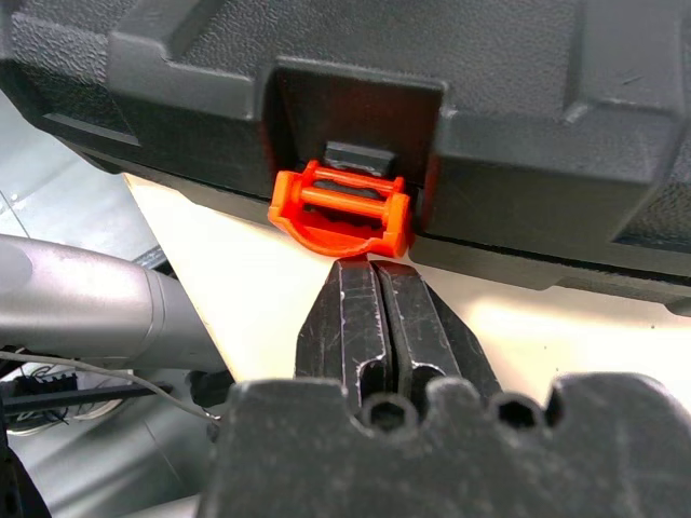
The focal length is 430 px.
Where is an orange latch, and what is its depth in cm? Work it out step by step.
Pixel: (342, 212)
Endpoints: (333, 256), (350, 171)
Span in the image = sqrt((350 - 333)^2 + (256 - 171)^2) = 87 px
Real span: about 1.8 cm
Distance from the camera = focal length * real span / span in the image = 430 * 1.8 / 87 = 8.9 cm
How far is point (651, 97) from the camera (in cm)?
6.9
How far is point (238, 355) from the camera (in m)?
0.126
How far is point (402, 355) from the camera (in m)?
0.064
